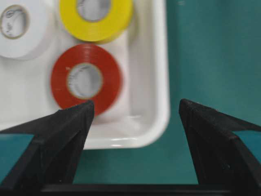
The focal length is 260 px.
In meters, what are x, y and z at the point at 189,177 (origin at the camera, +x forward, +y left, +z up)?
(0.259, -0.064, -0.082)

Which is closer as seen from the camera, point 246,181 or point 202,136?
point 246,181

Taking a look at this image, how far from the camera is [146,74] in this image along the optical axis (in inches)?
10.41

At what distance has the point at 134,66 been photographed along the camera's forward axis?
0.272 m

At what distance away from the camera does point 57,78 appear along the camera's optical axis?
0.870 ft

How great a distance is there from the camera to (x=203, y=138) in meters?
0.125

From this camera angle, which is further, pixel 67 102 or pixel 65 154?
pixel 67 102

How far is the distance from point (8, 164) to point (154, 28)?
0.177m

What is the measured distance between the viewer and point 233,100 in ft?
0.838

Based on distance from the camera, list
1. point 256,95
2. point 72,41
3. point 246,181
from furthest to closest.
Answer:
point 72,41 > point 256,95 > point 246,181

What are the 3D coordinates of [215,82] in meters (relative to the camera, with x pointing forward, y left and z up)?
(0.259, -0.089, 0.014)

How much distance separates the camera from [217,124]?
0.369 feet

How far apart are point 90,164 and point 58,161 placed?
0.150 metres

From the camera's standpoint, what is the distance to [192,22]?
0.264 meters

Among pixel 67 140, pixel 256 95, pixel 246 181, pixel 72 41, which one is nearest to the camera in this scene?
pixel 246 181

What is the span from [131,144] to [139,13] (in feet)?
0.441

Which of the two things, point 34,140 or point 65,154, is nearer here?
point 34,140

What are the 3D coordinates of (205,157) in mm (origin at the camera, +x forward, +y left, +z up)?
(130, -40, -31)

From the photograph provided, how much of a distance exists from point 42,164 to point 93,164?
188 mm

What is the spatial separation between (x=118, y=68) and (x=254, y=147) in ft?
0.589

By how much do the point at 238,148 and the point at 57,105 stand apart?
8.85 inches

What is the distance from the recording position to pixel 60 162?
0.127 m

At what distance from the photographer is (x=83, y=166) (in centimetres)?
27.7
